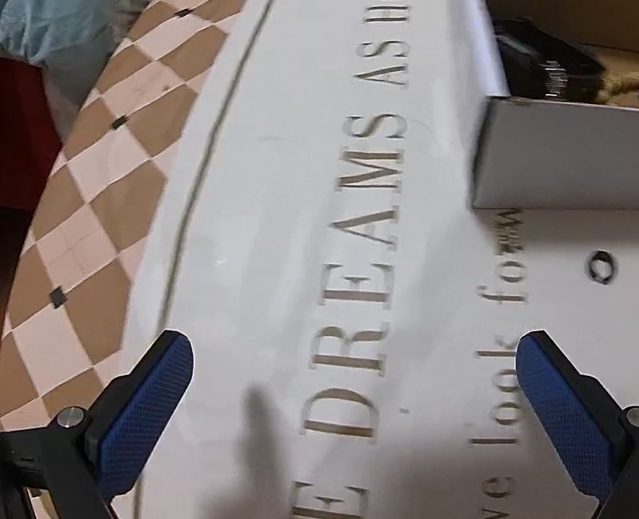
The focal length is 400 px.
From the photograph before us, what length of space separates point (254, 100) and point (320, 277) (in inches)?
4.43

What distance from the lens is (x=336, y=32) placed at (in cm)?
21.6

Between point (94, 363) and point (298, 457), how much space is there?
0.11 m

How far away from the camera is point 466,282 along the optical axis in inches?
5.87

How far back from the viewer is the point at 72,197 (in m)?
0.22

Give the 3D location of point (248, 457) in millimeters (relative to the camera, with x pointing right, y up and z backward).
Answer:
(-30, -81, -144)

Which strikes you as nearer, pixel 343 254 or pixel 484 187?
pixel 484 187

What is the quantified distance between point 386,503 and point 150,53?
320 millimetres

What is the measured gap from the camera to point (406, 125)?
18.0cm

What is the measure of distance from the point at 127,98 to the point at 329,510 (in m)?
0.27

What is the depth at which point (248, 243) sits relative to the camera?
177 millimetres

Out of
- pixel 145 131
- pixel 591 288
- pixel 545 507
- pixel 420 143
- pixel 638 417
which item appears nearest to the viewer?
pixel 638 417

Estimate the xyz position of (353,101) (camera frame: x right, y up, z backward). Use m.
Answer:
(0.017, 0.082, -0.193)

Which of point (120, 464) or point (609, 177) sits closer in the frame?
point (120, 464)

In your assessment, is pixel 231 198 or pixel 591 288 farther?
pixel 231 198

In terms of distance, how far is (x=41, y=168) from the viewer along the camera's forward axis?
429 mm

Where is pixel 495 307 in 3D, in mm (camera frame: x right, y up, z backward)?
(69, -20, -143)

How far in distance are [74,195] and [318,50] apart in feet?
0.59

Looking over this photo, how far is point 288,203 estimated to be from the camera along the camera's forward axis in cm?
17.9

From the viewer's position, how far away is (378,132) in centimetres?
18.2

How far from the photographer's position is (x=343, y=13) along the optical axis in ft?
0.73

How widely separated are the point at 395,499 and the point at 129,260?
0.17 meters

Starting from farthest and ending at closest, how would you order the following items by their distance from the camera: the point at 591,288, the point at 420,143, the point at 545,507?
the point at 420,143
the point at 591,288
the point at 545,507
